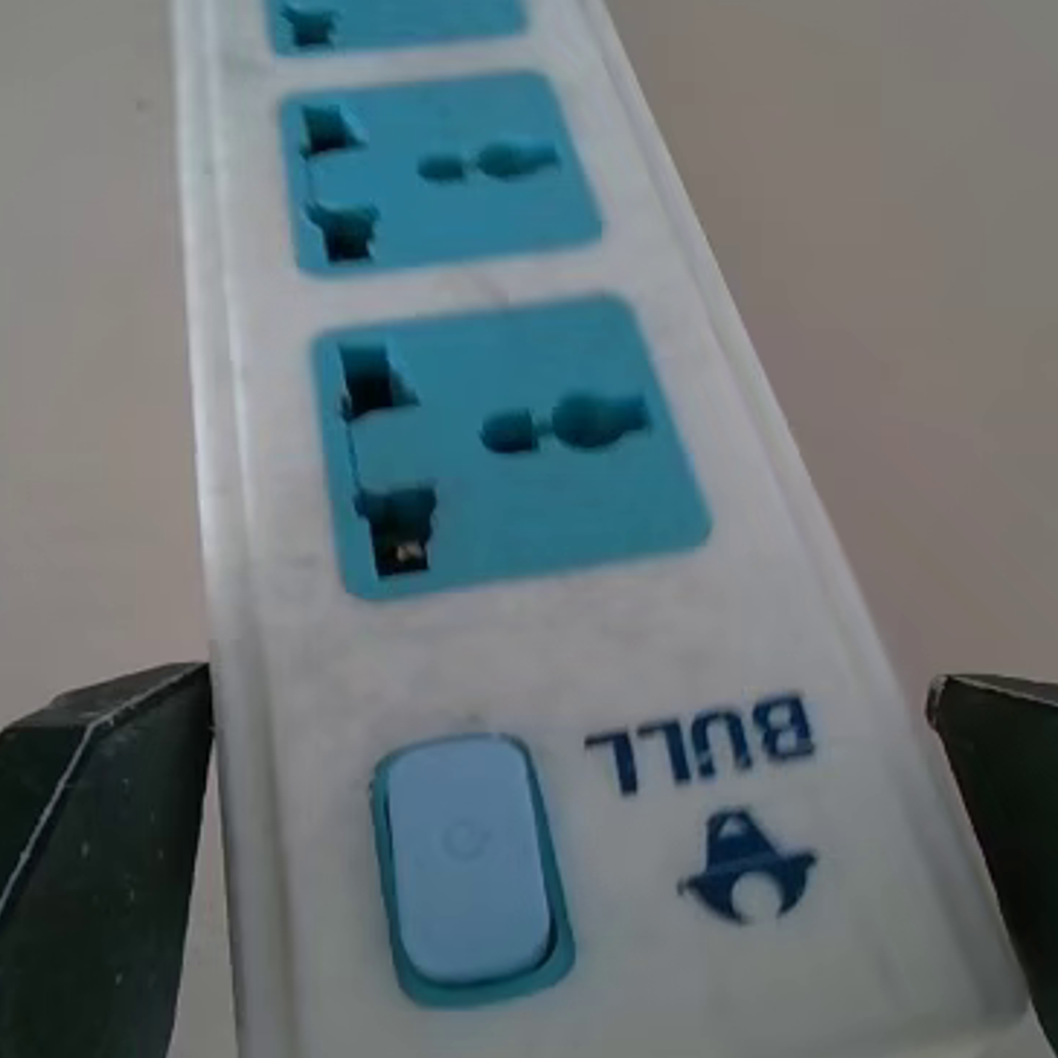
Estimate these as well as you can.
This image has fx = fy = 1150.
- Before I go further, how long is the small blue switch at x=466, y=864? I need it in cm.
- 1.9 cm
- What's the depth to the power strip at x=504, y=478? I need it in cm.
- 10.4 cm
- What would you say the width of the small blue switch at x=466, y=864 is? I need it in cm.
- 1.3 cm
